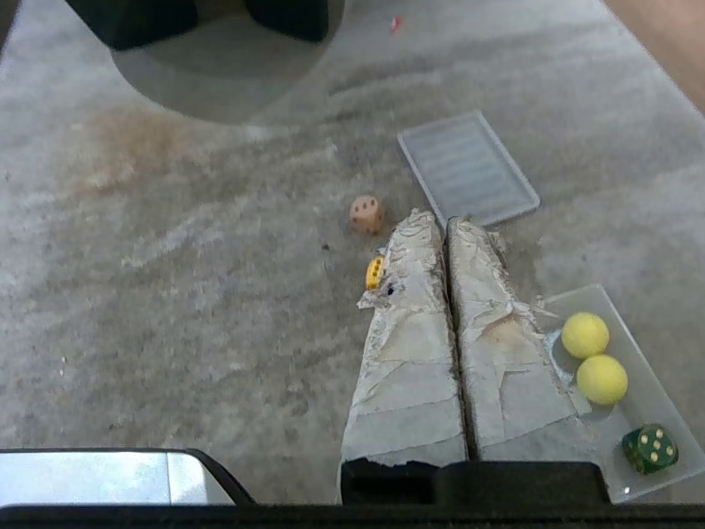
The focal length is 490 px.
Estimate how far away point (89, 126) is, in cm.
108.1
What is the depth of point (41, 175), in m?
1.008
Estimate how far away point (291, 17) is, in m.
1.151
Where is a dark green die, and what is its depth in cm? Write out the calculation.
Pixel: (650, 448)
Edge pixels: (626, 459), (672, 439)
Size in pixels = sqrt((672 - 626)**2 + (459 - 439)**2) = 50 px
Real size ~ 6.2 cm
Depth = focal length * real size / size in pixels = 490 * 6.2 / 50 = 60.8 cm
